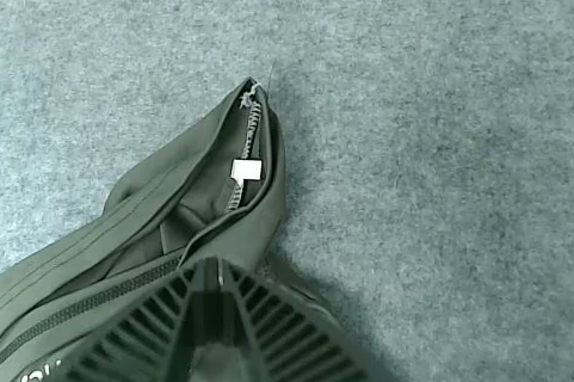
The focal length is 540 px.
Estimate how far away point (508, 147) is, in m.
0.315
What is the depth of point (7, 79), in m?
0.374
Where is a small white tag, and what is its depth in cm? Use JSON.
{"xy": [244, 168], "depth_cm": 28.6}
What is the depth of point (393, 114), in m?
0.329
